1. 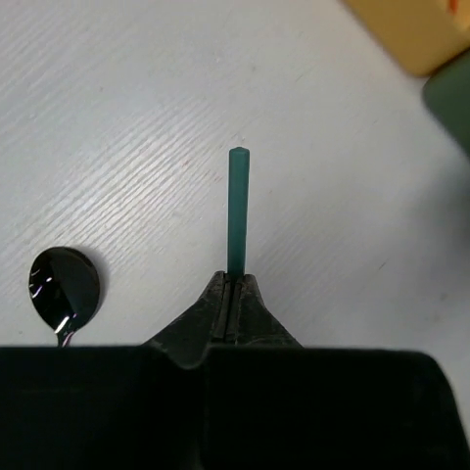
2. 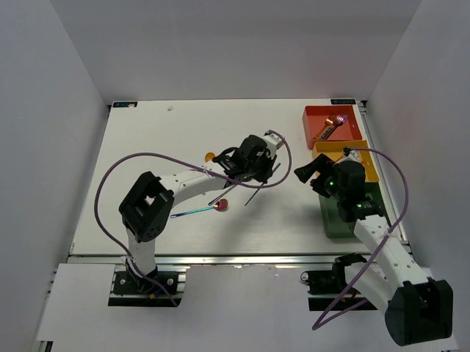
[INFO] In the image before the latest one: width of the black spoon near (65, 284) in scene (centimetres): 4.1
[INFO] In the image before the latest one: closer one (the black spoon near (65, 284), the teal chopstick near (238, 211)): teal chopstick
